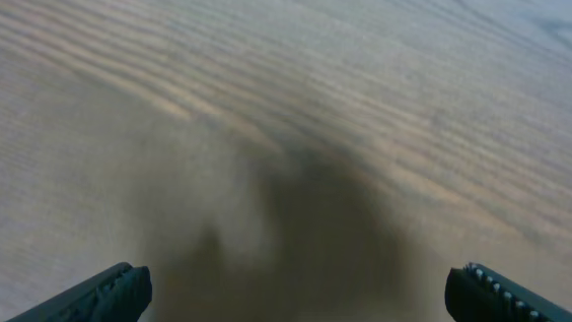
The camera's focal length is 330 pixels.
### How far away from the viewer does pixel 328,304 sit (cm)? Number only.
16.7

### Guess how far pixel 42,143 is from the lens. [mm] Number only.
187

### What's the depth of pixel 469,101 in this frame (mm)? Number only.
255

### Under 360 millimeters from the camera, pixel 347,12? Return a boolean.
True

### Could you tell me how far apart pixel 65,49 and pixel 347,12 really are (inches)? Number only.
8.5

